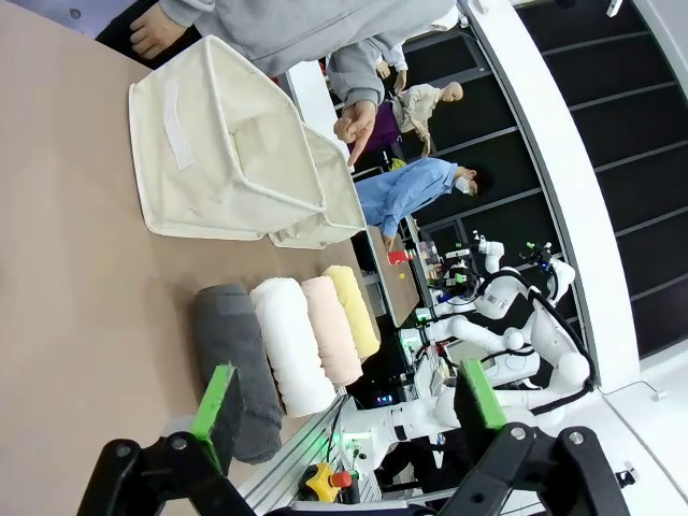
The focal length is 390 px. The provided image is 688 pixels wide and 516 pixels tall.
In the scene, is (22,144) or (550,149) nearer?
(22,144)

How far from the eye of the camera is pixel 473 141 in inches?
171.04

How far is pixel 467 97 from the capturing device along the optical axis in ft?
14.127

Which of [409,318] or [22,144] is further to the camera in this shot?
[409,318]

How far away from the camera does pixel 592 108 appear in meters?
3.657

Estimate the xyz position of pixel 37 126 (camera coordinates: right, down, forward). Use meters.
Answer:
(-0.301, -0.135, 0.281)

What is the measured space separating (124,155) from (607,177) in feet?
15.464

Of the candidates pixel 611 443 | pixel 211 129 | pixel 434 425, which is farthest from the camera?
pixel 611 443

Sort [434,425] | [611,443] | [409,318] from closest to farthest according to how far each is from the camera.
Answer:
[434,425] < [409,318] < [611,443]

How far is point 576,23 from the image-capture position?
3.583 metres

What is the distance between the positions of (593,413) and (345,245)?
3.971m

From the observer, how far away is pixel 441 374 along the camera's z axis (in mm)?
2675

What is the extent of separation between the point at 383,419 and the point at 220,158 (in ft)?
2.854

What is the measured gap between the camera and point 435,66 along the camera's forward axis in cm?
433.2

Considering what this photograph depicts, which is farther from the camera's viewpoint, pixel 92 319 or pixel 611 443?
pixel 611 443

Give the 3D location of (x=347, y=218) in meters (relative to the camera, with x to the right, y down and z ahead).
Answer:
(0.010, -0.110, 0.940)

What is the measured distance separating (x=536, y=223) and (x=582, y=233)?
579 mm

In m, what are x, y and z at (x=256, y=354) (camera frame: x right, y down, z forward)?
(-0.098, 0.102, 0.425)

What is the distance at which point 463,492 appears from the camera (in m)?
0.080

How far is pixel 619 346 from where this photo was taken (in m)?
3.641

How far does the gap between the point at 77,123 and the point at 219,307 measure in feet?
0.867

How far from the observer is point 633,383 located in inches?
140.68

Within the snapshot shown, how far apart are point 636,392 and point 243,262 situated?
469.3 cm
